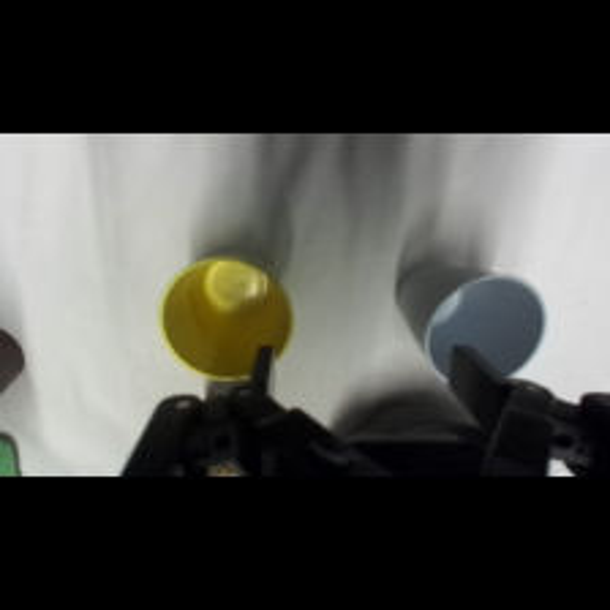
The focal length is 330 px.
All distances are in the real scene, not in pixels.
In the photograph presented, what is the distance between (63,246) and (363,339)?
0.812ft

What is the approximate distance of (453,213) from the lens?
10.29 inches

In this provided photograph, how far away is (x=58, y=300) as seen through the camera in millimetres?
260

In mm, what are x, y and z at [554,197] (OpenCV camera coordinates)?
(198, -90, 263)

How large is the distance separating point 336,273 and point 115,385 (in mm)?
214

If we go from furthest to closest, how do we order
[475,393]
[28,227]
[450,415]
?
1. [450,415]
2. [28,227]
3. [475,393]

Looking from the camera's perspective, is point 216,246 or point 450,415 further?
point 450,415

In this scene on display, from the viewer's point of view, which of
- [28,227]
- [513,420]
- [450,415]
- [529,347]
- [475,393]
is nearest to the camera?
[513,420]

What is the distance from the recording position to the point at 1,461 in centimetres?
28.8

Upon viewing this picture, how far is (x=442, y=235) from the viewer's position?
10.49 inches

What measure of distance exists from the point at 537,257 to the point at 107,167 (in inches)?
13.53

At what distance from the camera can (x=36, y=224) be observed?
0.241 meters

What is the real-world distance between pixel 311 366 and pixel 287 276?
3.36 inches

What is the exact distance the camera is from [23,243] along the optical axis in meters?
0.244

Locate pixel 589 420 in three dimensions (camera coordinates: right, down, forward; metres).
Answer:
(0.088, 0.035, 0.102)

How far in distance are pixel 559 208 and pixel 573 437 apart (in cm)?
23.8

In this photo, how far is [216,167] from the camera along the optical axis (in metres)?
0.238

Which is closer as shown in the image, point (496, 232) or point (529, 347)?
point (529, 347)

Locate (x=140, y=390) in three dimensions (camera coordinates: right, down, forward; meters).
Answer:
(-0.146, 0.072, 0.291)

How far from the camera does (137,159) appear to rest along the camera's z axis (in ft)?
0.763

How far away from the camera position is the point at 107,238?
0.248 metres

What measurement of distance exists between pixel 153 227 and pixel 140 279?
0.043 metres

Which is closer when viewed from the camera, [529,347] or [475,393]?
[475,393]
